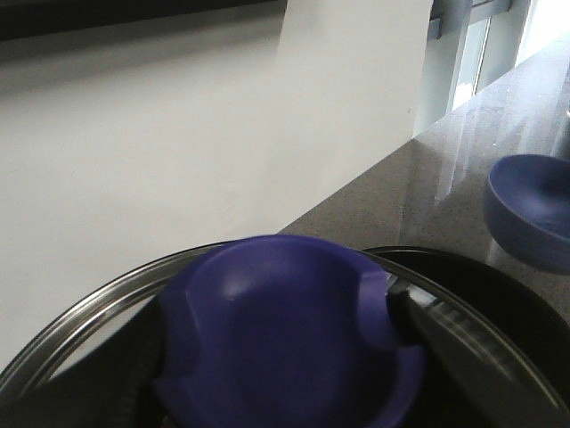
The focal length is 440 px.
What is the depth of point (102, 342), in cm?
8.2
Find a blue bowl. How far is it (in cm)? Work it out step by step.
Position in the image: (281, 338)
Endpoints: (166, 331), (394, 331)
Apparent size = 394 − 166 = 228 px
Physical size ≈ 4.9 cm
Distance from the camera = focal length × physical size ÷ apparent size = 440 × 4.9 ÷ 228 = 9.5 cm
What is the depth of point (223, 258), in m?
0.11
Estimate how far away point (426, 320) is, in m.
0.10
